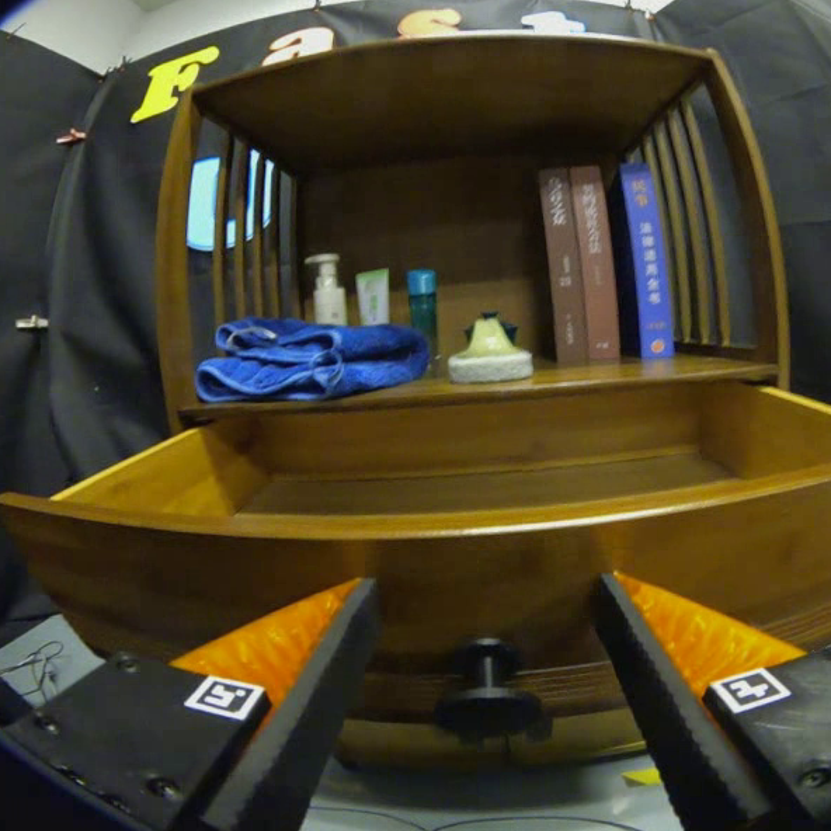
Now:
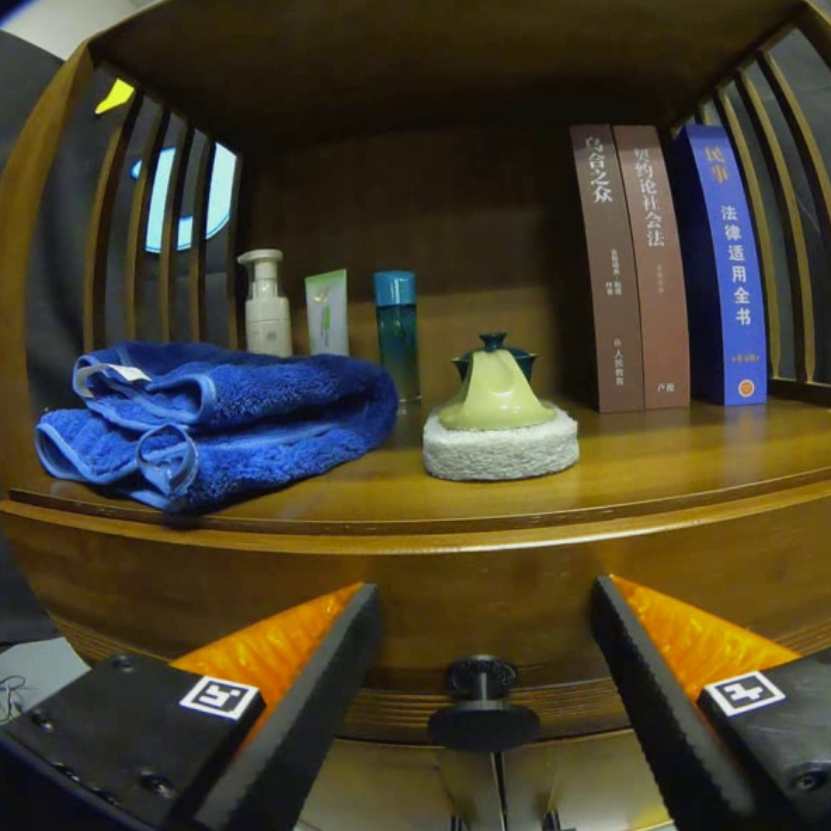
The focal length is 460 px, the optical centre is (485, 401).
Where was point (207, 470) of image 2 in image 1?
[344, 376]
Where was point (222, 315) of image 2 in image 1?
[289, 299]
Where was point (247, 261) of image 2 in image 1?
[314, 262]
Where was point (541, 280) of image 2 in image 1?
[523, 273]
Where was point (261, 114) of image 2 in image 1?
[313, 148]
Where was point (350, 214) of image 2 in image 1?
[383, 225]
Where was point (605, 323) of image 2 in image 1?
[560, 304]
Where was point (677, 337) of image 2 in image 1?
[608, 312]
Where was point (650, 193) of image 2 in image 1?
[592, 215]
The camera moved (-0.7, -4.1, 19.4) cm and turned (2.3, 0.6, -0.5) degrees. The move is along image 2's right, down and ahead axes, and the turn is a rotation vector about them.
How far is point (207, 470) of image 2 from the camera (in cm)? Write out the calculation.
Same point in image 1: (344, 376)
Lens distortion: too large to triangulate
Depth by eye ≈ 15.1 cm
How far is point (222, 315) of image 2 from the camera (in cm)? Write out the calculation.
Same point in image 1: (289, 299)
Lens distortion: too large to triangulate
Depth by eye ≈ 45.6 cm
